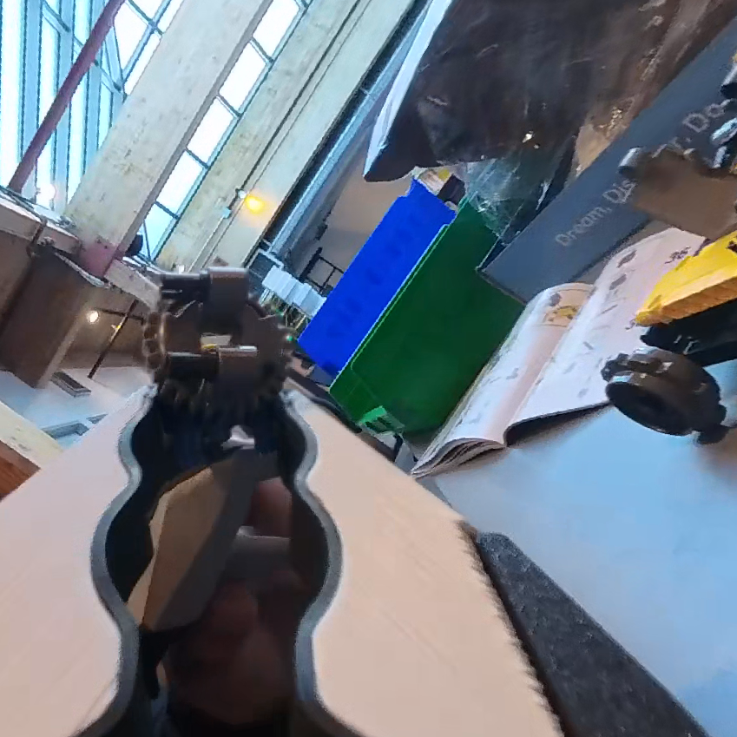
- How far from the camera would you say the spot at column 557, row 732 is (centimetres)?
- 7.1 centimetres.
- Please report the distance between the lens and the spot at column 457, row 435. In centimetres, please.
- Looks like 49.7 centimetres.
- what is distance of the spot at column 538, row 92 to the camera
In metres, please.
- I'd say 0.596 metres.
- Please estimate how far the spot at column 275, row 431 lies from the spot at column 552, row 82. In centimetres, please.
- Around 52.3 centimetres, point to point.
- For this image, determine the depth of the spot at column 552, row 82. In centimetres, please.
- The depth is 59.1 centimetres.
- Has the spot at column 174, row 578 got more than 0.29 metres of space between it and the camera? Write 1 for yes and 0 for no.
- 0
